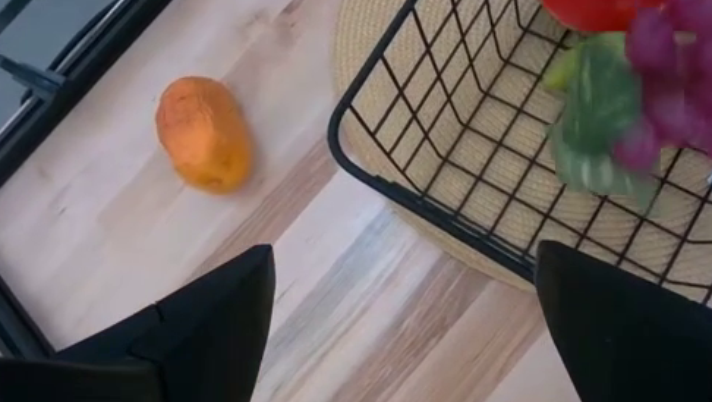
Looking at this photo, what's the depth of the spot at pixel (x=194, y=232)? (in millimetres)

around 367 millimetres

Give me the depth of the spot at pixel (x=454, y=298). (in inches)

around 12.5 inches

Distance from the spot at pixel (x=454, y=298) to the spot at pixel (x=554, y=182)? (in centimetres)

around 10.2 centimetres

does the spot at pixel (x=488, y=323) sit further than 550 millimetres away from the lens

no

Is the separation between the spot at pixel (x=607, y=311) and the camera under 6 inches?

yes

